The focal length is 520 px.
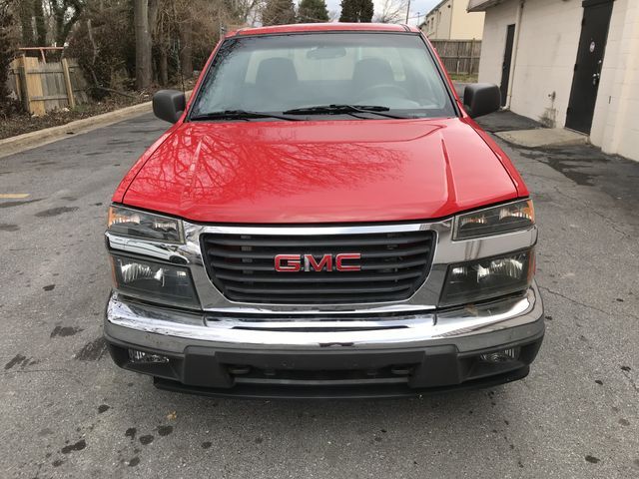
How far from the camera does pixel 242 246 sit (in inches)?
81.7

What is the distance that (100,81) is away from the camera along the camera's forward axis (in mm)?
17594

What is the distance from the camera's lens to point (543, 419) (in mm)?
2510

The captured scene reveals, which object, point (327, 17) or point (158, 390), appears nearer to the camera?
point (158, 390)

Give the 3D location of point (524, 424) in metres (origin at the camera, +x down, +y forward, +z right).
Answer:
(0.88, 2.48, 0.98)

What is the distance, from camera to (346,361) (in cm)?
200

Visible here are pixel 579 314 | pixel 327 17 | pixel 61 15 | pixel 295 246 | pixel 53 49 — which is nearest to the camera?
pixel 295 246

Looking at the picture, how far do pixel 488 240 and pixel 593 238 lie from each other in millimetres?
3430

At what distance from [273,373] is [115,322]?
707 millimetres

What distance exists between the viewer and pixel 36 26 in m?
23.4

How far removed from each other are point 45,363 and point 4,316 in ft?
2.74

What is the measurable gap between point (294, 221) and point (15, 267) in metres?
3.50

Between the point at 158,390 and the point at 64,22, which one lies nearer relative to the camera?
the point at 158,390

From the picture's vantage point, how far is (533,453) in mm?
2299

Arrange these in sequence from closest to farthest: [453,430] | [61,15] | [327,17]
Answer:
[453,430]
[61,15]
[327,17]

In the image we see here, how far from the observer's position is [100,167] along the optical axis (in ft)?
27.5

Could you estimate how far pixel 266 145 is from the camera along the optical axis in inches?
103

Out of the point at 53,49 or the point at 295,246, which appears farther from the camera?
the point at 53,49

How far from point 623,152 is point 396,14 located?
54.7 metres

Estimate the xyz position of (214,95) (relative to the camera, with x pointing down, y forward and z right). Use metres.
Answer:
(-0.95, 3.45, -0.70)

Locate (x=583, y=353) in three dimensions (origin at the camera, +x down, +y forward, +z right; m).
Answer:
(0.67, 3.04, 1.54)

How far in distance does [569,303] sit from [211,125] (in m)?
2.70

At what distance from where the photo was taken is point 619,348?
310 centimetres
